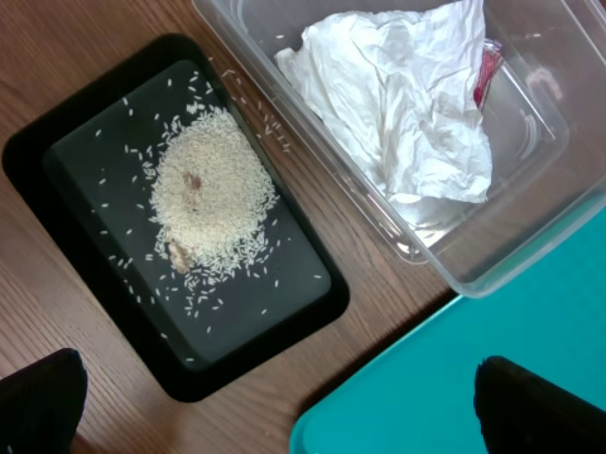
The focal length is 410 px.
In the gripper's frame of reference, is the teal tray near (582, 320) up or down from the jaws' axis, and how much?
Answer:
187 mm down
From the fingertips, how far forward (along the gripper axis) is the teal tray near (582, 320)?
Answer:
251 mm
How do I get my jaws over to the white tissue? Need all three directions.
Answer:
77 mm right, 42 mm up, 274 mm forward
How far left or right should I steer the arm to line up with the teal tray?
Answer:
297 mm right
